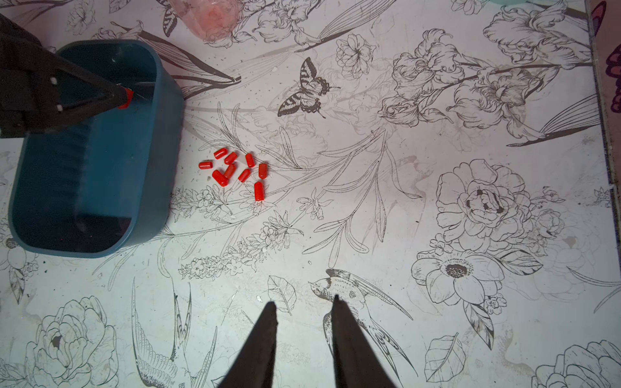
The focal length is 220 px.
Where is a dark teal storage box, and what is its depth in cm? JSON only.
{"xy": [93, 183], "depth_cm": 31.9}
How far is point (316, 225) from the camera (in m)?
0.28
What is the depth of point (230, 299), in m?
0.28
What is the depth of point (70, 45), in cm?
27.6
